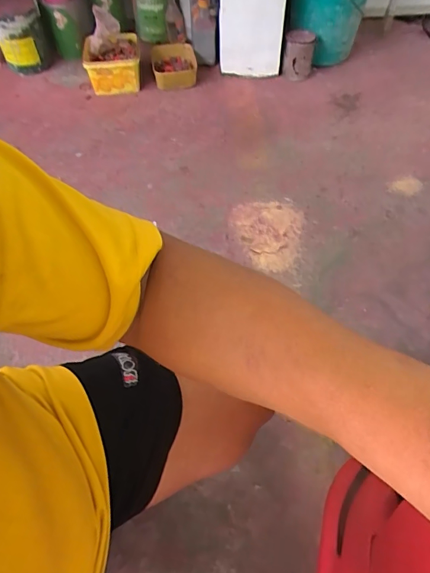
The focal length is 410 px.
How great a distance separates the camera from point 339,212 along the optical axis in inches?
46.09

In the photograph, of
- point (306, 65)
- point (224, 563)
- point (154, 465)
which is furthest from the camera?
point (306, 65)

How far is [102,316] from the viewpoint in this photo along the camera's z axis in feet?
0.895

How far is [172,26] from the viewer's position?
6.139 ft

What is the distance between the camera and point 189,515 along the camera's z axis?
768 mm

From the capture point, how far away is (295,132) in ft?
4.711

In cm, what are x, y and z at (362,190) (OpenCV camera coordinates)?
(42.8, -27.7, 118.8)

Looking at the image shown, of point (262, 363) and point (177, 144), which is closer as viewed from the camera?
point (262, 363)

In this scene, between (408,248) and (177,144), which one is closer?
(408,248)

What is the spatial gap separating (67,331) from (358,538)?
500 millimetres

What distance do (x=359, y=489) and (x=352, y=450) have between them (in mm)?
444

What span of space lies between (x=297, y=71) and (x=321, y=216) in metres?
0.779

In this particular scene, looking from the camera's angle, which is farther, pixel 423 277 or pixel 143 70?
pixel 143 70

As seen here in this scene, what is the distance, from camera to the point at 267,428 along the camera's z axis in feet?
2.780

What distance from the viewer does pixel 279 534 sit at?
2.431ft

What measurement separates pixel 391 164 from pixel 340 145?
17.9 cm

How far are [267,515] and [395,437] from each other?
68.0 cm

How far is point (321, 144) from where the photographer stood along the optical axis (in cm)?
137.8

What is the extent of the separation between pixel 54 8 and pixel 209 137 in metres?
1.029

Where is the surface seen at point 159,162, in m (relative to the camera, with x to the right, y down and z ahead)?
(-0.184, -0.413, 1.365)

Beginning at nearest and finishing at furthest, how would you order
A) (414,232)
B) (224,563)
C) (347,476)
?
1. (347,476)
2. (224,563)
3. (414,232)

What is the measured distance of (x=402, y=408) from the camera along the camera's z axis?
185 millimetres

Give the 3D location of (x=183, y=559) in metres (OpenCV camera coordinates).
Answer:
(-0.056, 0.485, 0.729)
